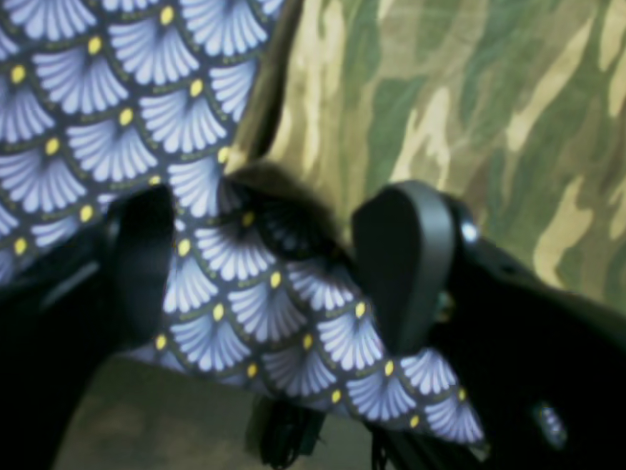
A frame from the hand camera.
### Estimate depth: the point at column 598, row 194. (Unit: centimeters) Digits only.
18.5

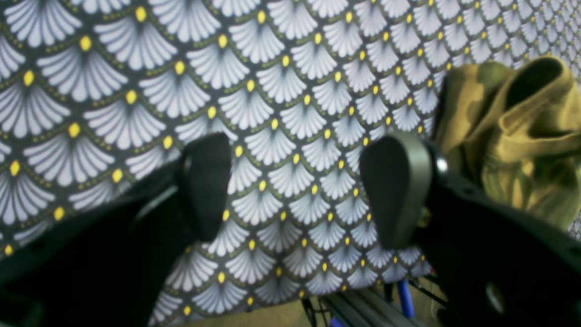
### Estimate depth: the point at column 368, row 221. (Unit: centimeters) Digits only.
21.1

